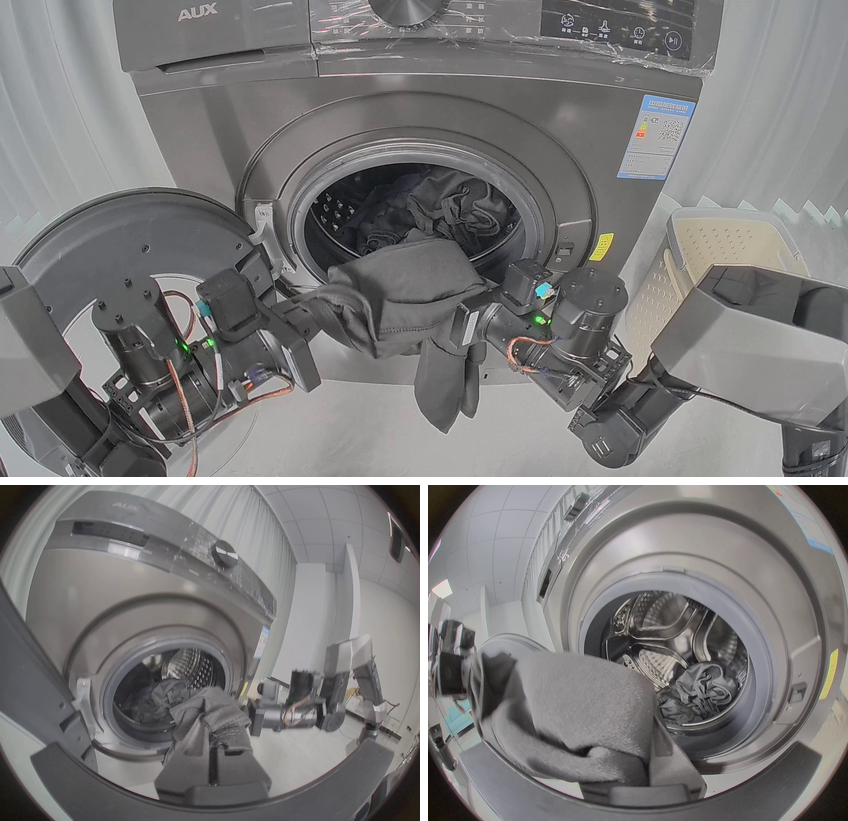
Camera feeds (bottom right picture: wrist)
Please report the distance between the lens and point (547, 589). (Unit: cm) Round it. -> About 21 centimeters.
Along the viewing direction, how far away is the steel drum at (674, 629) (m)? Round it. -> About 0.38 meters.
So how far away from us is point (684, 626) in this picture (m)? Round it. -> About 0.36 meters.
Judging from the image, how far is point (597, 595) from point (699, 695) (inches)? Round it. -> About 13 inches.
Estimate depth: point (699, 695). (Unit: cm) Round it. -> About 28 centimeters.
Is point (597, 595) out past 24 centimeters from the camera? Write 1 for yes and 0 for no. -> 0
